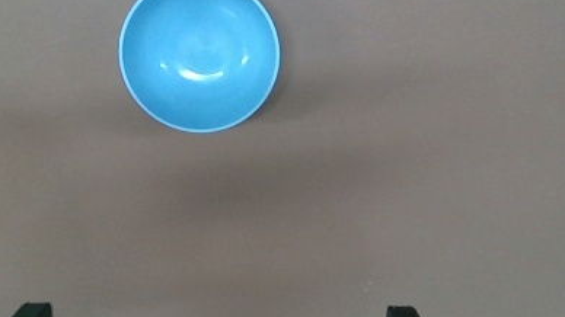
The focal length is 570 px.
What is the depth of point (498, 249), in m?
0.57
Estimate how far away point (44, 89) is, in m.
0.53
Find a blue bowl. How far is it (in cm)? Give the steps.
Pixel: (200, 39)
Endpoints: (120, 53), (278, 53)
Span in the image = 278 - 120 = 158 px
Actual span ≈ 13.4 cm
Depth = focal length · actual span / span in the image = 570 · 13.4 / 158 = 48.3 cm
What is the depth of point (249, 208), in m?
0.56
